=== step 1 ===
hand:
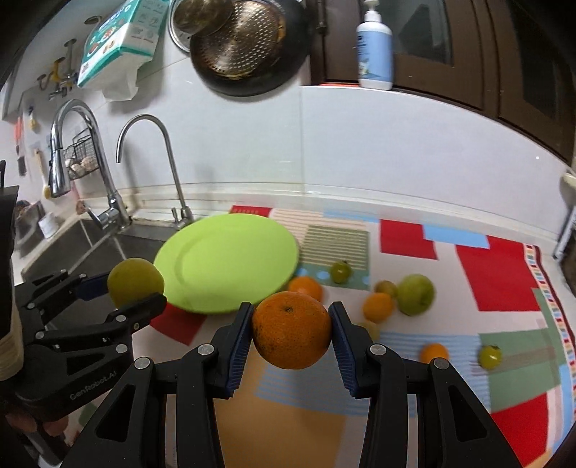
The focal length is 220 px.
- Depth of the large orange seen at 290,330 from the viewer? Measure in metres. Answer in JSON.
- {"estimate_m": 0.092}
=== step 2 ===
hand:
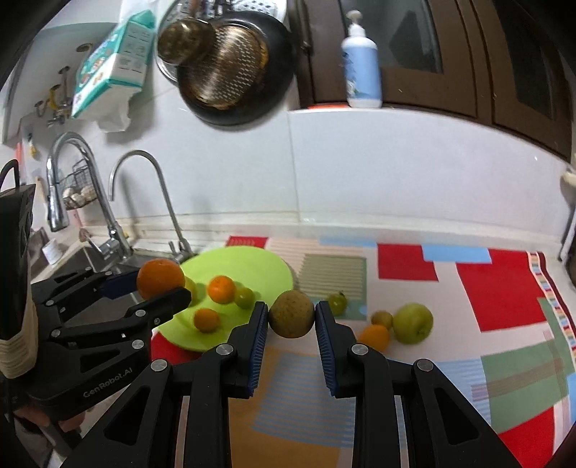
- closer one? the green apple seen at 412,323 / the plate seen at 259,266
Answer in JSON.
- {"estimate": "green apple"}
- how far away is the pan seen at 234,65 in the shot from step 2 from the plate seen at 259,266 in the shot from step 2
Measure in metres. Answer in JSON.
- {"estimate_m": 0.329}
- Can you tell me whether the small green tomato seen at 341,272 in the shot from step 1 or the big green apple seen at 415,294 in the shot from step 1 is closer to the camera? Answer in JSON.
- {"estimate": "big green apple"}
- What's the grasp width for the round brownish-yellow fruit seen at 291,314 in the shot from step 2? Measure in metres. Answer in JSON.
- {"estimate_m": 0.025}
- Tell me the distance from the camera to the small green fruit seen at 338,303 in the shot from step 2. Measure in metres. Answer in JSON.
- {"estimate_m": 0.266}
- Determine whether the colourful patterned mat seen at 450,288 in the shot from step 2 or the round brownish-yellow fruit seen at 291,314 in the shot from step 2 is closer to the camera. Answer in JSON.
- {"estimate": "round brownish-yellow fruit"}
